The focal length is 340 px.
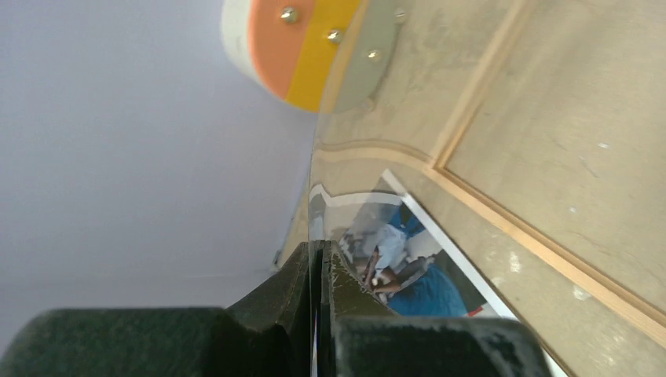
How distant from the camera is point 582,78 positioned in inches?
14.12

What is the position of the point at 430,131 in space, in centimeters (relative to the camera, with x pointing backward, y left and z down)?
(-50.5, -13.9, -9.0)

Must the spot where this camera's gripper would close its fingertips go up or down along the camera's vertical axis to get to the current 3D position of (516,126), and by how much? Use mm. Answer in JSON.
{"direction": "up", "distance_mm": 104}

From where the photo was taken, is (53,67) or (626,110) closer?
(626,110)

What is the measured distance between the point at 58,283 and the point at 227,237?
298 mm

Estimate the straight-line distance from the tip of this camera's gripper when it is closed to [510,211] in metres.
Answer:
0.337

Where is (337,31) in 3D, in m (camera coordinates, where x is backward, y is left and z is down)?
(-0.487, 0.001, -0.232)

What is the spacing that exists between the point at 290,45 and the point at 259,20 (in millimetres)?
51

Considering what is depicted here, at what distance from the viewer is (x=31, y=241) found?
0.538m

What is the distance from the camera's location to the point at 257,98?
644 millimetres

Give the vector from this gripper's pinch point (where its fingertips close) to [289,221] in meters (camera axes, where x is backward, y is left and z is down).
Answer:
(-0.656, 0.108, 0.047)

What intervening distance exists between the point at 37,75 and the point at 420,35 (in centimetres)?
56.0

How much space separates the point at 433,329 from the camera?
0.032 m

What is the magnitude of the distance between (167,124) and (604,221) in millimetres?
627

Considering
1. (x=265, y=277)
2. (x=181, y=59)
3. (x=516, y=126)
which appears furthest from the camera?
(x=265, y=277)

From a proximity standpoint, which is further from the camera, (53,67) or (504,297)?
(53,67)

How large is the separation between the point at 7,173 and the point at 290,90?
431 mm

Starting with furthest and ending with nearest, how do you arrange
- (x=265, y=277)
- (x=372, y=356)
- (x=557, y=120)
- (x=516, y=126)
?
1. (x=265, y=277)
2. (x=516, y=126)
3. (x=557, y=120)
4. (x=372, y=356)

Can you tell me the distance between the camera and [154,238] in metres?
0.644

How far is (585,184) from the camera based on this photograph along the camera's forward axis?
349 millimetres

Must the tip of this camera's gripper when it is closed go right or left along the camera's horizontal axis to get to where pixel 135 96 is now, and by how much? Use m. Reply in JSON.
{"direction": "left", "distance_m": 0.316}

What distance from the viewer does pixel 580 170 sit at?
0.353 metres

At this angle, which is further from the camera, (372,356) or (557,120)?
(557,120)

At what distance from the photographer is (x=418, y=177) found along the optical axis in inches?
20.27

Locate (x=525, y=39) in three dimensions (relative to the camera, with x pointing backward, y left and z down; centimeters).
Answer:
(-40.9, -22.9, -18.6)

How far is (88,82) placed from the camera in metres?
0.494

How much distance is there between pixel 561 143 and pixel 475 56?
6.66 inches
